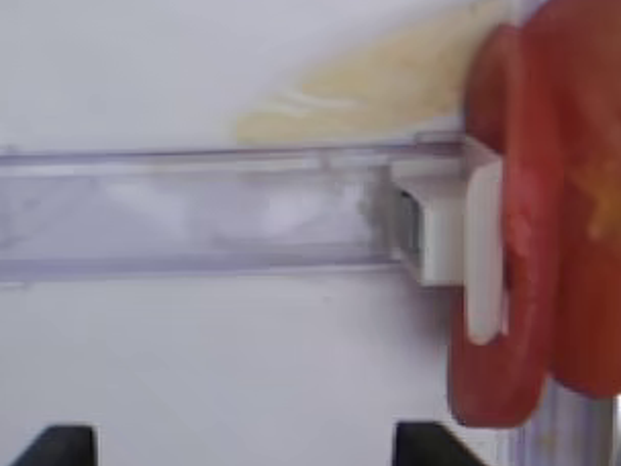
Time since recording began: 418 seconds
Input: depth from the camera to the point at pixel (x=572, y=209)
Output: roughly 8.8 inches
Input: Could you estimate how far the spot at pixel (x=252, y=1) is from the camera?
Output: roughly 9.9 inches
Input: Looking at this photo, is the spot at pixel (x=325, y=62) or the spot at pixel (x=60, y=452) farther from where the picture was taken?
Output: the spot at pixel (x=325, y=62)
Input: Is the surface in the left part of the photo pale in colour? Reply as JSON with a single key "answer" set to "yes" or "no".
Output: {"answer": "yes"}
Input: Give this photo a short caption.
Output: Red pieces beside a clear plastic strip
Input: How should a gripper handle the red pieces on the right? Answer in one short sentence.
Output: Grip one piece gently by its edge and lift it without knocking its neighbour.
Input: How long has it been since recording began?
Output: 418 seconds
